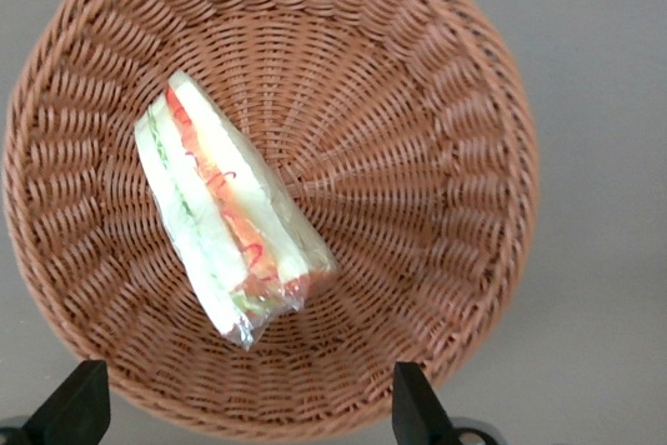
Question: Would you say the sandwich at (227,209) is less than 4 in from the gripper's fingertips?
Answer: Yes

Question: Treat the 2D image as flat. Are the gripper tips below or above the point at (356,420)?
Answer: Above

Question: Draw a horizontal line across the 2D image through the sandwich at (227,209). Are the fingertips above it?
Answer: No

